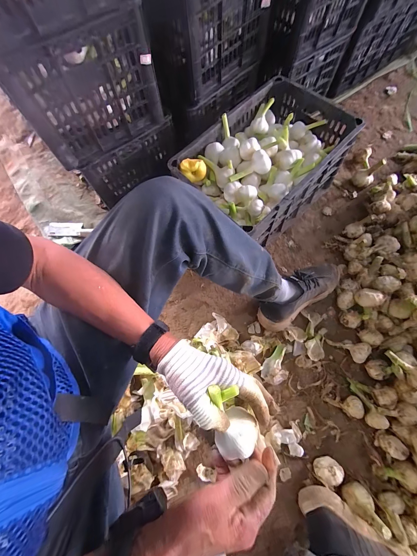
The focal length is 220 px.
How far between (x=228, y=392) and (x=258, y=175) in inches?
20.35

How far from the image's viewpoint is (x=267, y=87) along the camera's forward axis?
0.639 metres

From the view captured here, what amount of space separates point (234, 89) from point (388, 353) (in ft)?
2.757

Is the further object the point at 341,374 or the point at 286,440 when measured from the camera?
the point at 341,374

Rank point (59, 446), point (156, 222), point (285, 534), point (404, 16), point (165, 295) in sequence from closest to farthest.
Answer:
point (59, 446) < point (156, 222) < point (165, 295) < point (285, 534) < point (404, 16)

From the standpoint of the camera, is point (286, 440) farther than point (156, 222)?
Yes

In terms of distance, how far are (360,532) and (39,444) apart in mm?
623

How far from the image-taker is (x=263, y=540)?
1.637 ft

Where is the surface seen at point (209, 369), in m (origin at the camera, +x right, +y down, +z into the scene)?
(0.001, 0.119, 0.293)

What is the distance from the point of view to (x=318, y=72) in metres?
0.750

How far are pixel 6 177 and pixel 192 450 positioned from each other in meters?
1.099

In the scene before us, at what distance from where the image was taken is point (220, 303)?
2.211 ft

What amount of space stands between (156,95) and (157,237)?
43.8cm

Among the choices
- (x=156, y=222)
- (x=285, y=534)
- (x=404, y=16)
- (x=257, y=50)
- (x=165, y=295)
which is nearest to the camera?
(x=156, y=222)

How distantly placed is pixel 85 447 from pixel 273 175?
656 mm

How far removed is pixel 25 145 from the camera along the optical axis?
33.52 inches

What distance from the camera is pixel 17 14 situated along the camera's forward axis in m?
0.333

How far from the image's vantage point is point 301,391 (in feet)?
1.913

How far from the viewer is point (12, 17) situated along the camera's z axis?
13.00 inches

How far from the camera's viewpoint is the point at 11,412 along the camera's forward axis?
186 millimetres

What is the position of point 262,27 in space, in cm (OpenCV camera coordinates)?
(14.5, -66.9, 59.8)

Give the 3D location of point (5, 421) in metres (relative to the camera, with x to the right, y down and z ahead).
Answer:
(-0.163, 0.115, 0.180)

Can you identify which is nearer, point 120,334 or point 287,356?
point 120,334
